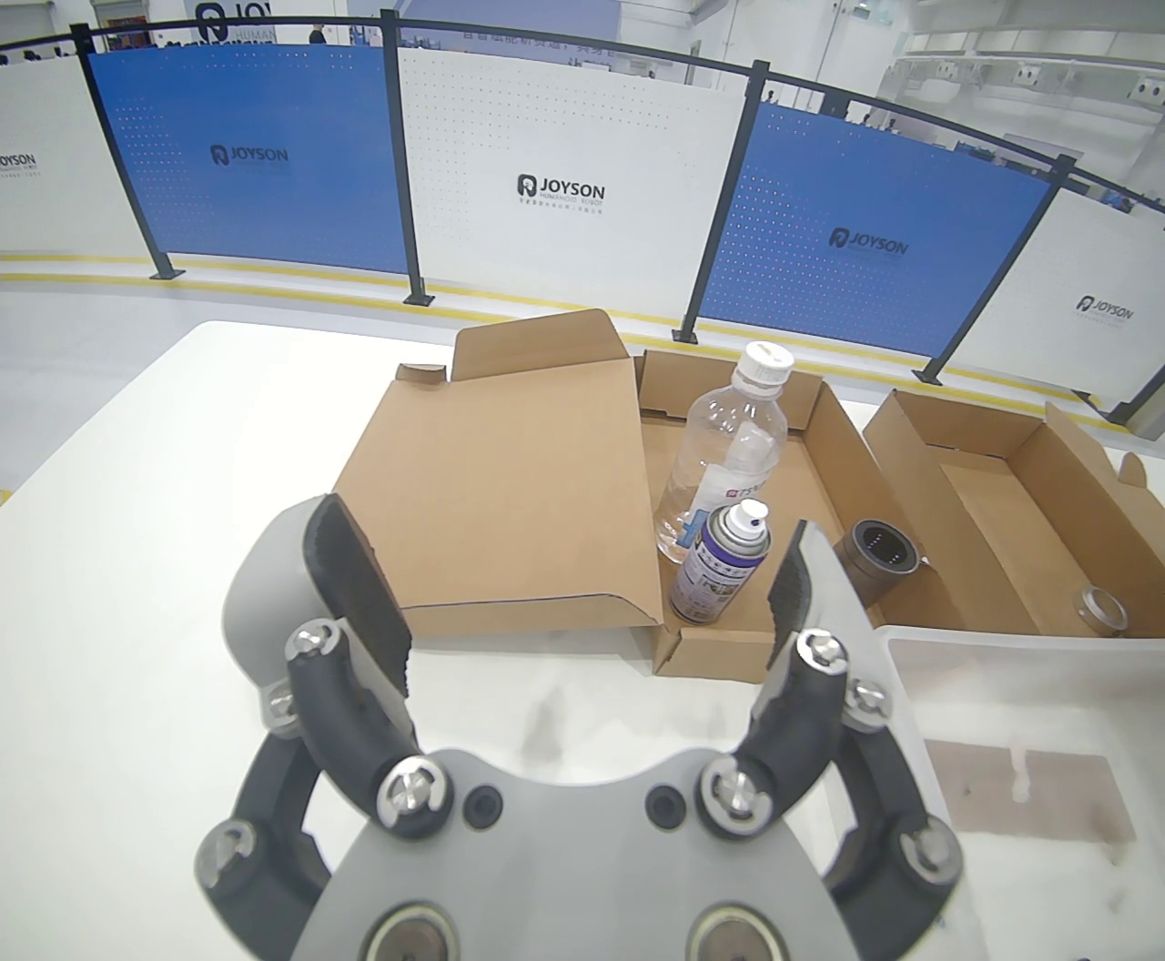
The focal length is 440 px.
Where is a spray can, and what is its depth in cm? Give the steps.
Location: (730, 549)
Opposite edges: (694, 545), (750, 575)
Size in pixels = √((750 − 694)² + (575 − 545)²) = 64 px
Physical size ≈ 3.9 cm
Depth = focal length × physical size / size in pixels = 440 × 3.9 / 64 = 26.8 cm
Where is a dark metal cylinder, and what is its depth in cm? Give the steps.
Location: (876, 555)
Opposite edges: (851, 528), (895, 583)
Size in pixels = √((895 − 851)² + (583 − 528)²) = 70 px
Physical size ≈ 4.8 cm
Depth = focal length × physical size / size in pixels = 440 × 4.8 / 70 = 30.2 cm
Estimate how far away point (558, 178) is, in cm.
190.3
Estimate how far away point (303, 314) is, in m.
2.13
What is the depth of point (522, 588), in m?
0.29
